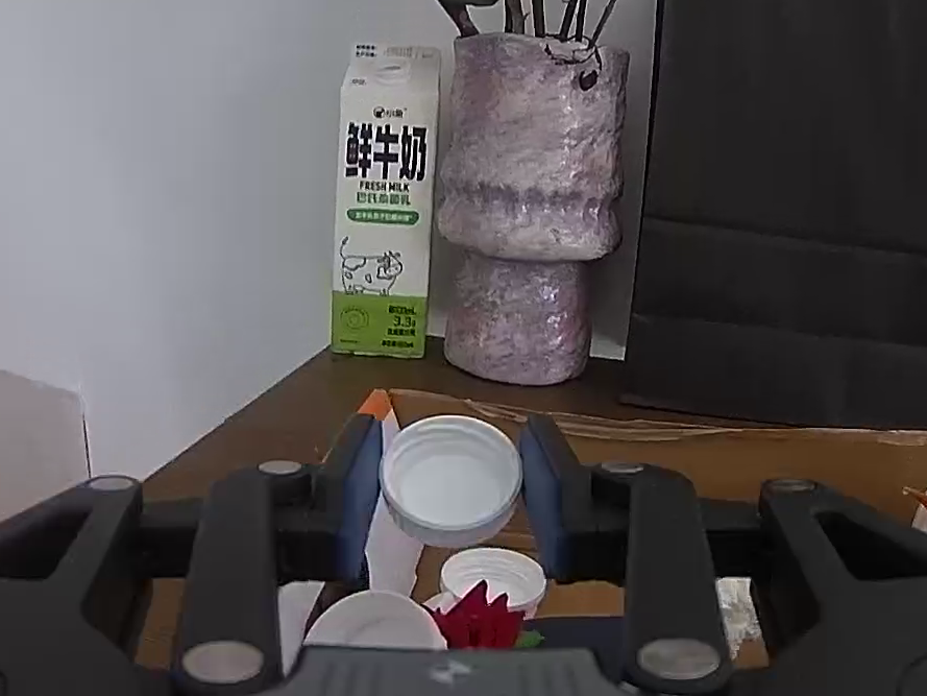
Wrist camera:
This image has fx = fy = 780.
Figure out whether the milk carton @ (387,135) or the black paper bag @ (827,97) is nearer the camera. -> The black paper bag.
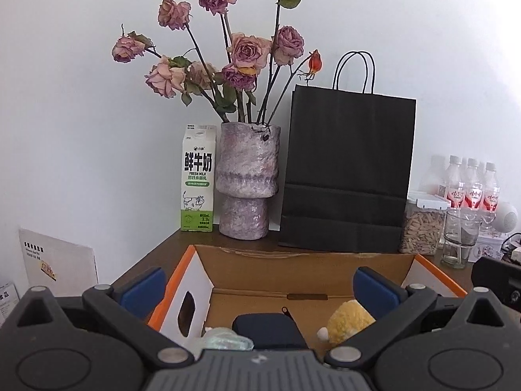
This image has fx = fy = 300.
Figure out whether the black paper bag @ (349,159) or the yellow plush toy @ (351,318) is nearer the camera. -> The yellow plush toy.
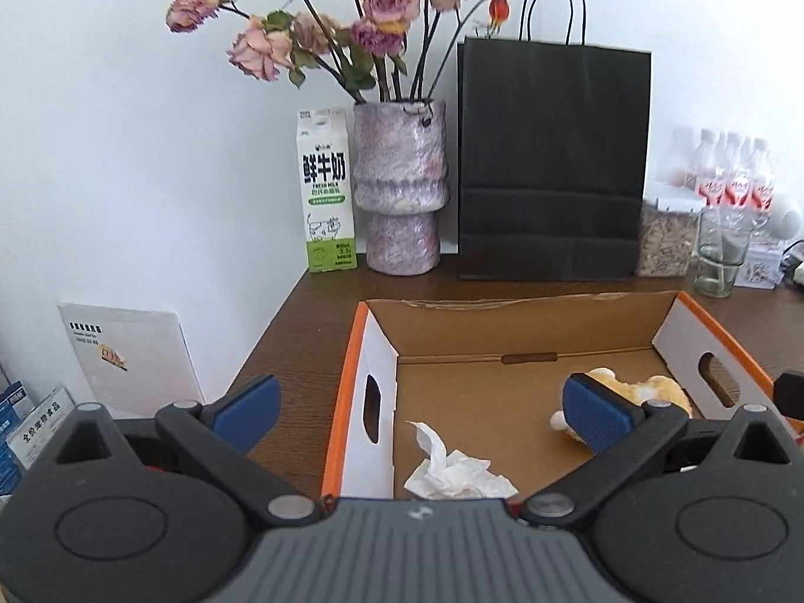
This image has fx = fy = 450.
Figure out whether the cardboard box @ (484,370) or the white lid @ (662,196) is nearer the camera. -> The cardboard box.
